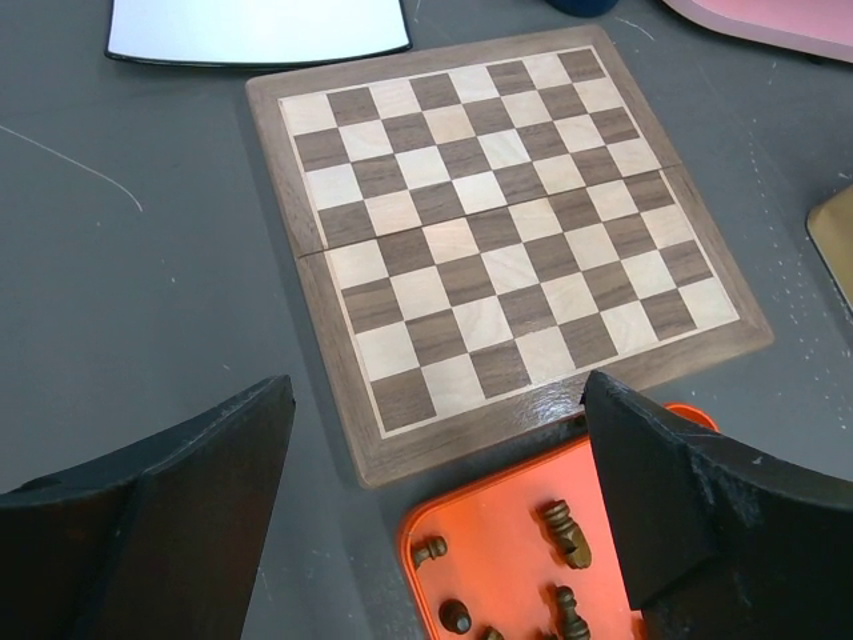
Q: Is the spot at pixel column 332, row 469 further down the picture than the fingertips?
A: Yes.
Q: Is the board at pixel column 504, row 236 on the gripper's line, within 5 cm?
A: No
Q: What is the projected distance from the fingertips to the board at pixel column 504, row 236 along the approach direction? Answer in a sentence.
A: The board at pixel column 504, row 236 lies ahead of the gripper tips, along the gripper axis, by 0.182 m.
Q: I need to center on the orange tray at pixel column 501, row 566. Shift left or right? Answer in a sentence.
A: Relative to the gripper, the orange tray at pixel column 501, row 566 is on the right.
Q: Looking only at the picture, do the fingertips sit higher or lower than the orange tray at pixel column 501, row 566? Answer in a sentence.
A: The fingertips are higher in the picture.
